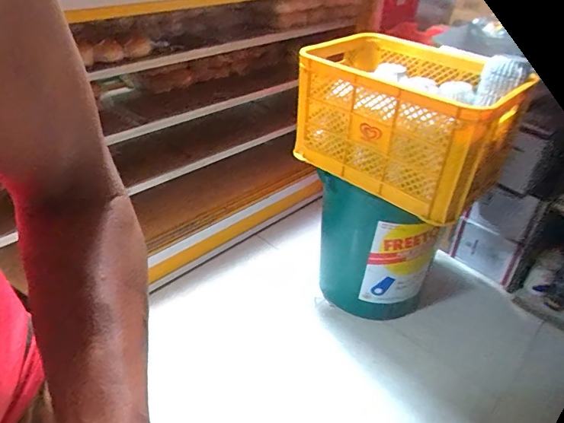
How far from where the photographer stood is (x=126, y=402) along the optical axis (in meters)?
0.248

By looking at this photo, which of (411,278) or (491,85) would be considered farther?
(411,278)

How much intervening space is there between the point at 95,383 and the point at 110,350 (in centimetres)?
1.9

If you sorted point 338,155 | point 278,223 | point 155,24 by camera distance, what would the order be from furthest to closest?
point 278,223 > point 155,24 > point 338,155

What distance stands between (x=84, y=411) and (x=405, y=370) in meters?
1.205

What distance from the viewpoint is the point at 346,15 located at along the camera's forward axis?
62.35 inches

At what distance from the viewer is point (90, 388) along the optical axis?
0.829ft

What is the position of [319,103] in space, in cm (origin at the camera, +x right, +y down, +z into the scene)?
(9.5, -27.4, 109.4)

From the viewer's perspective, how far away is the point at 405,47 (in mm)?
1130

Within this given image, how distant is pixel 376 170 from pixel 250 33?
0.594m

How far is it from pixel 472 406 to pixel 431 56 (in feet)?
3.163

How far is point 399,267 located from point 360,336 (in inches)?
11.25

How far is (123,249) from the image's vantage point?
29.7 cm

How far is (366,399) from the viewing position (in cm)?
121.7

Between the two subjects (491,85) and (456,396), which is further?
(456,396)

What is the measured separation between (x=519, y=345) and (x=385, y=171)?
32.23 inches

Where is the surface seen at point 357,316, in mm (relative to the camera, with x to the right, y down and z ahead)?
(247, 345, 1426)

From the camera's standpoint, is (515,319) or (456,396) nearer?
(456,396)

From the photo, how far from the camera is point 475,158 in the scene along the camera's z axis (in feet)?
2.953

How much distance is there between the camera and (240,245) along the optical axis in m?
1.779

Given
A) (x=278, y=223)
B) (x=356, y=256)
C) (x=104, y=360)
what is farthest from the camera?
(x=278, y=223)

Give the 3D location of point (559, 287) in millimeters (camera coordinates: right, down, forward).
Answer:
(920, 254, 1439)

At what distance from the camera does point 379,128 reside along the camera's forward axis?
0.978 meters
